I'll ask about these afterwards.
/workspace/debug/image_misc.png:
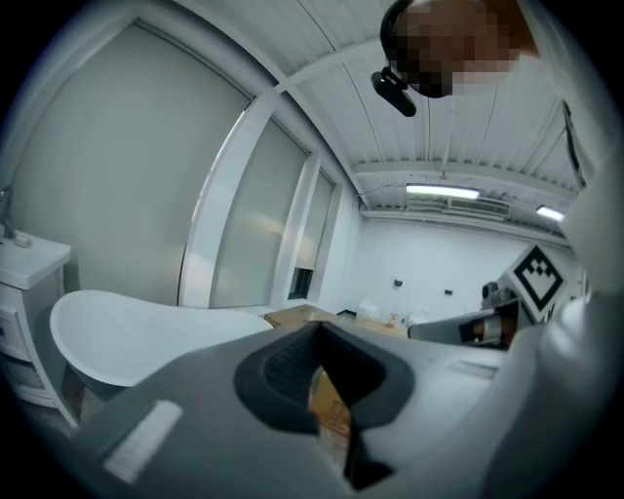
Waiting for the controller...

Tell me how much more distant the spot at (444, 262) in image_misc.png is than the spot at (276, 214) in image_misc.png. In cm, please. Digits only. 110
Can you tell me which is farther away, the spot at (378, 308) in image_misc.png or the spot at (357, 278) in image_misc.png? spot at (357, 278) in image_misc.png
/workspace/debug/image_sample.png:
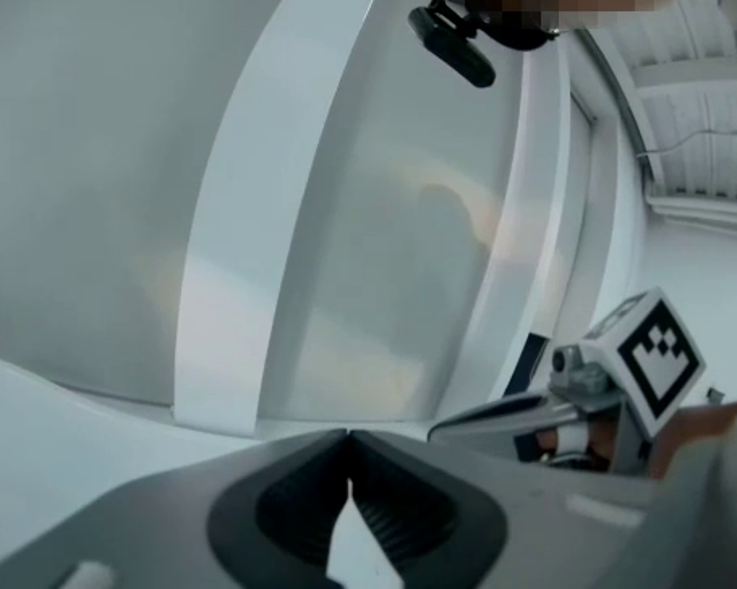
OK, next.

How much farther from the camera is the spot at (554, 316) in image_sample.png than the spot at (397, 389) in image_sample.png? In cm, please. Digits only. 52
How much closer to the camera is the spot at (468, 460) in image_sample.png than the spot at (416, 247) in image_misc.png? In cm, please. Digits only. 321
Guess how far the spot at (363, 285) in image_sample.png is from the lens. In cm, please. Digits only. 80
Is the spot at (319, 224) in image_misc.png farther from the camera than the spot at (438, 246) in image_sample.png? yes
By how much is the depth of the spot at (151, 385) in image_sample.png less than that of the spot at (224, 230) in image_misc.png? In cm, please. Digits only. 71
